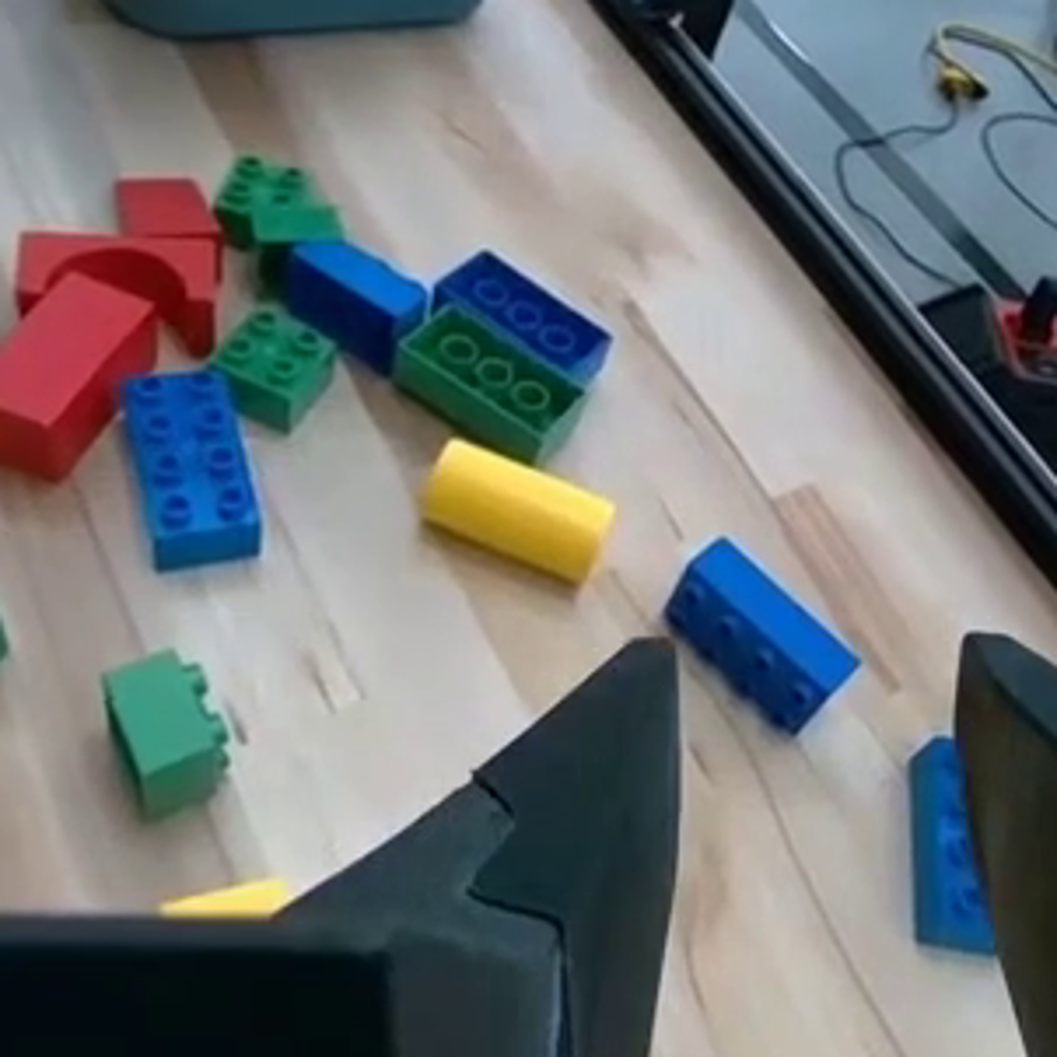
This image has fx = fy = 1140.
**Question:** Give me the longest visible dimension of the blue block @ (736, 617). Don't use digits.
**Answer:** sixty-two millimetres

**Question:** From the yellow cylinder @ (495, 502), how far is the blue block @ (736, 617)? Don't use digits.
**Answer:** eighty-nine millimetres

